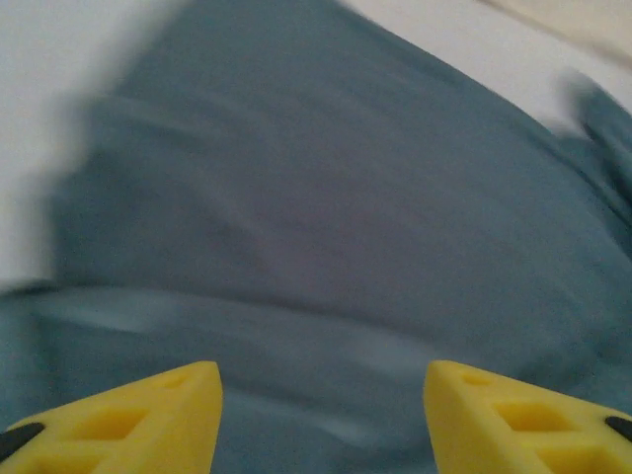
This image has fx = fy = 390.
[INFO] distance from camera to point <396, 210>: 31.7 cm.
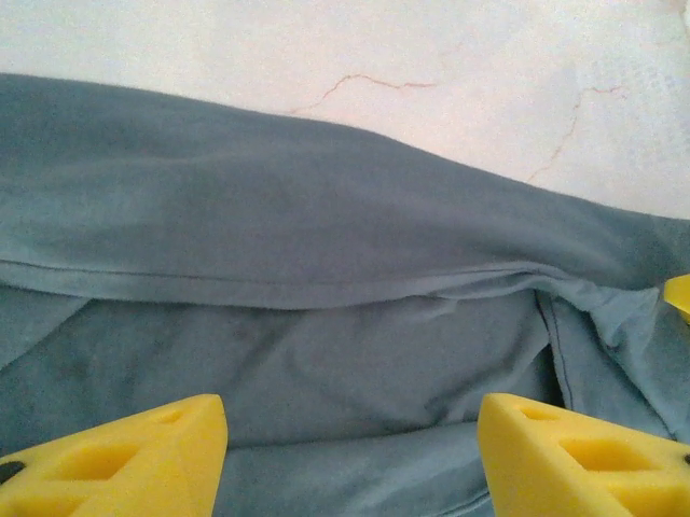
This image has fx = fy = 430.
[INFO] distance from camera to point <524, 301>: 28.8 cm.
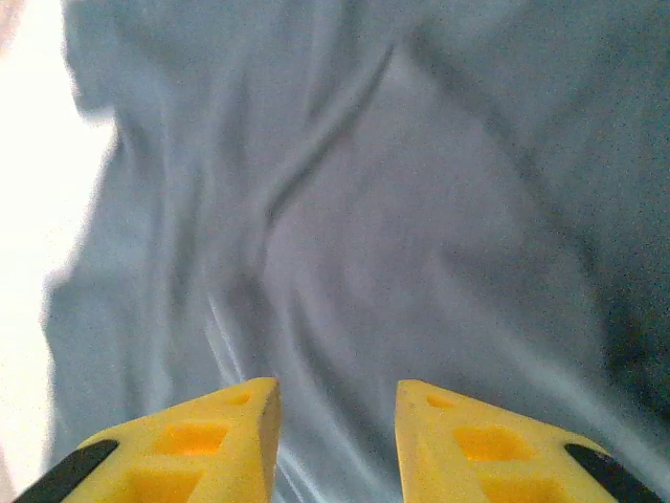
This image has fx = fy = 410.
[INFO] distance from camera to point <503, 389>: 15.7 cm.
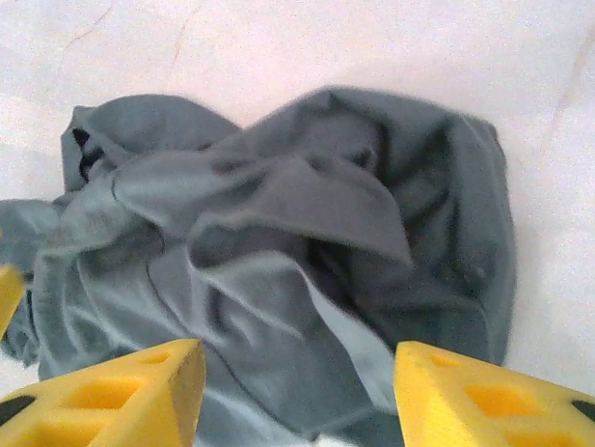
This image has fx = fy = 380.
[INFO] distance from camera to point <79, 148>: 32.4 cm.
